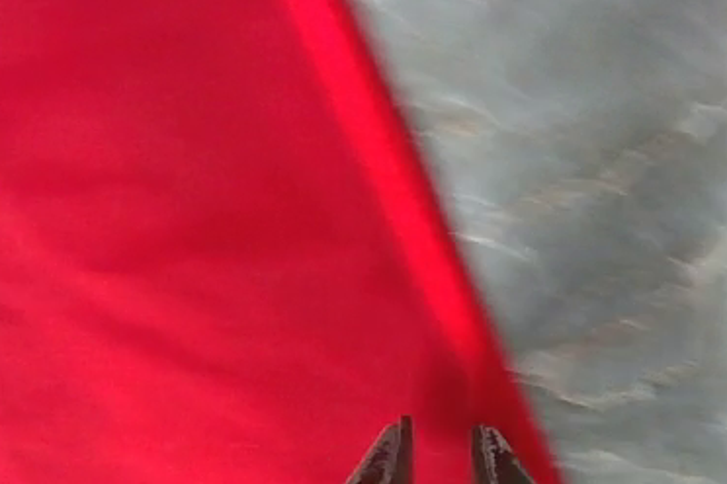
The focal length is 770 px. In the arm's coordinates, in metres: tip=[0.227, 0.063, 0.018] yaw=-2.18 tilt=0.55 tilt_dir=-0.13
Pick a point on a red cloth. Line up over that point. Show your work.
Red cloth: at (149, 276)
Spot straight below the gripper: (454, 423)
Offset right in the image: about -0.066 m
Offset up in the image: about 0.027 m
Image right, in the arm's axes = (cos(yaw), sin(yaw)) = (cos(-2.18), sin(-2.18)) = (-0.572, -0.820)
Image up, in the arm's axes = (-sin(yaw), cos(yaw)) = (0.820, -0.572)
Move = offset right * image right + offset up * image up = -0.066 * (-0.572, -0.820) + 0.027 * (0.820, -0.572) = (0.060, 0.039) m
Goal = tip + move = (0.227, 0.063) + (0.060, 0.039) = (0.287, 0.102) m
Distance to move = sqrt(0.060^2 + 0.039^2) = 0.072 m
Lined up before the move (within 0.02 m)? 0.072 >= 0.02, so no
